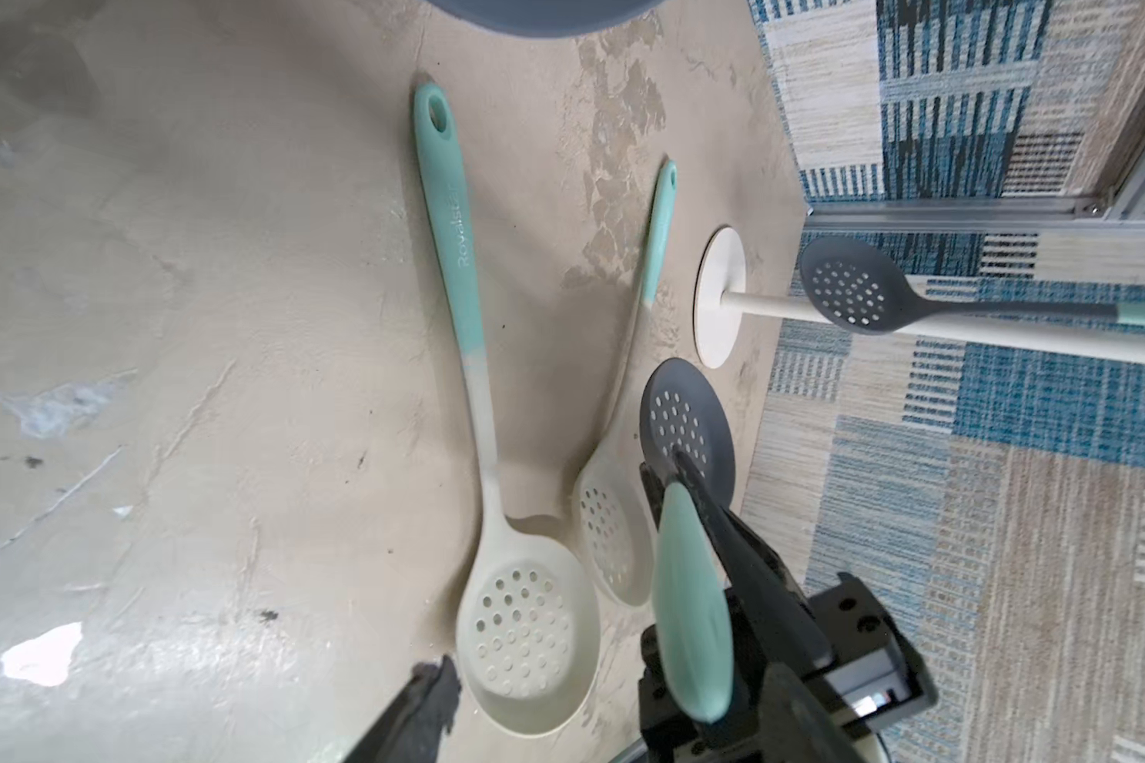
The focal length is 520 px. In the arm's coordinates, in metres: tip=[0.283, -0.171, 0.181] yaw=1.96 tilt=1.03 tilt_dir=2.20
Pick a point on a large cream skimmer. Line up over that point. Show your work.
Large cream skimmer: at (523, 635)
Where the gripper would land: (199, 483)
Gap right in the picture ~ 0.132 m
Gap up in the picture ~ -0.137 m
Picture right, in the arm's axes = (cos(yaw), sin(yaw)) = (cos(1.96), sin(1.96)) = (-0.379, 0.925)
Picture up, in the arm's axes = (-sin(yaw), cos(yaw)) = (-0.925, -0.379)
Move = gap right * picture right + gap up * picture up = 0.132 * (-0.379, 0.925) + (-0.137) * (-0.925, -0.379) = (0.077, 0.174) m
New position = tip + move = (0.283, -0.171) + (0.077, 0.174) = (0.360, 0.003) m
Length of the move = sqrt(0.077**2 + 0.174**2) = 0.190 m
Lined up already (within 0.02 m)? 0.190 >= 0.02, so no
